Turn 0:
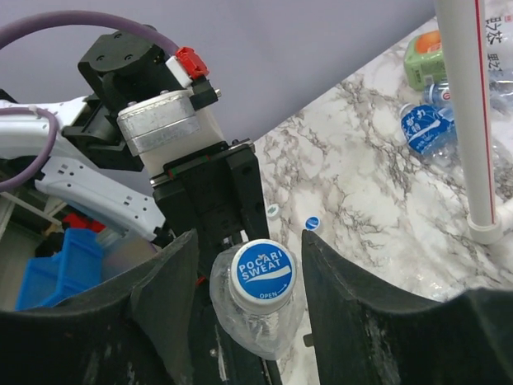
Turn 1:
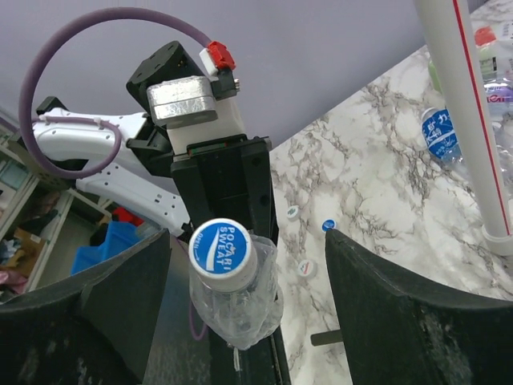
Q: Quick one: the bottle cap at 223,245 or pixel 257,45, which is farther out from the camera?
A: pixel 257,45
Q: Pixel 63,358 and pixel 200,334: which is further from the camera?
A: pixel 200,334
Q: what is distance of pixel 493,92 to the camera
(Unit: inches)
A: 18.1 inches
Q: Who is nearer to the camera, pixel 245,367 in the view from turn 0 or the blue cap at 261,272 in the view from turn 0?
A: the blue cap at 261,272 in the view from turn 0
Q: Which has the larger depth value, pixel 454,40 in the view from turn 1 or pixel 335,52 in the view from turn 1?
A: pixel 335,52 in the view from turn 1
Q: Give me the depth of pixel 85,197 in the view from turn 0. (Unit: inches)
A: 19.9 inches
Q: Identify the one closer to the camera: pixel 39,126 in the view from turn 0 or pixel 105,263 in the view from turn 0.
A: pixel 39,126 in the view from turn 0
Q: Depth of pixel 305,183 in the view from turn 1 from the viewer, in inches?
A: 26.3 inches
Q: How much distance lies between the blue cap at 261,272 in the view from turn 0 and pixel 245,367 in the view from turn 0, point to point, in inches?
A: 16.4 inches
